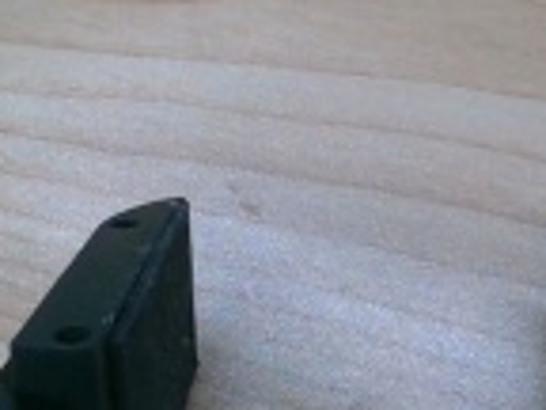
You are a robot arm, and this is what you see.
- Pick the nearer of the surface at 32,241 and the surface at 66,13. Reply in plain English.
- The surface at 32,241 is in front.
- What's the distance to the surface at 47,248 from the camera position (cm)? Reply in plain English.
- Looks like 11.8 centimeters.
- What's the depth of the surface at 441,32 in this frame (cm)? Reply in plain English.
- It's 13.6 centimeters away.
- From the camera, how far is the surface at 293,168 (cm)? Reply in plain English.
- Looks like 12.3 centimeters.
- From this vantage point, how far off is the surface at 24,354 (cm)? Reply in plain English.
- 6.6 centimeters, roughly.
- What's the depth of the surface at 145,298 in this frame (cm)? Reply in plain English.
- Somewhere near 7.6 centimeters.
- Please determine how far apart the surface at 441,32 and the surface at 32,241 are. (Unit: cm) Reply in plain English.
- ~7.3 centimeters
